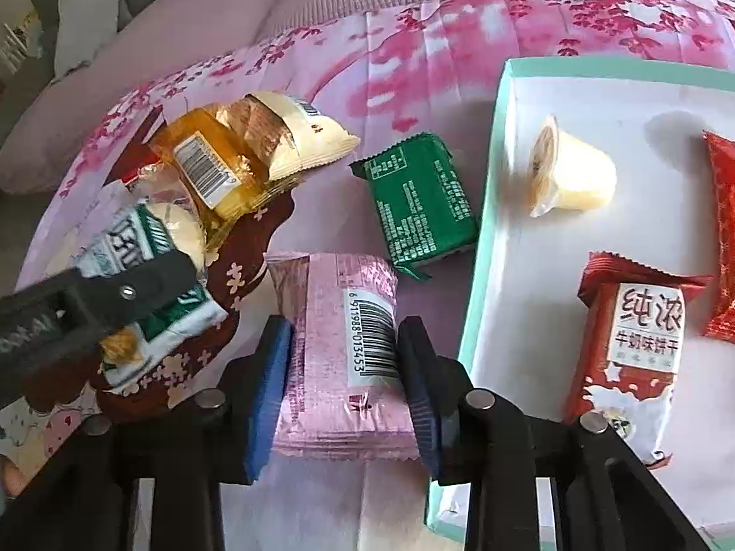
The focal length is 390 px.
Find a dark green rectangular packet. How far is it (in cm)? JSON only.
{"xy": [418, 205], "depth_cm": 17.2}
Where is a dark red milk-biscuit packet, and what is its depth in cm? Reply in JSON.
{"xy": [629, 344], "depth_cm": 10.3}
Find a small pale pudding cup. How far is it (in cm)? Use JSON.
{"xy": [576, 174], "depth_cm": 13.8}
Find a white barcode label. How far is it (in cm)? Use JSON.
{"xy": [370, 338], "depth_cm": 10.5}
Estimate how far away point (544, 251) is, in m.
0.158
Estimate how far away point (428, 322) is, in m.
0.167
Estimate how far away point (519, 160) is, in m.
0.187
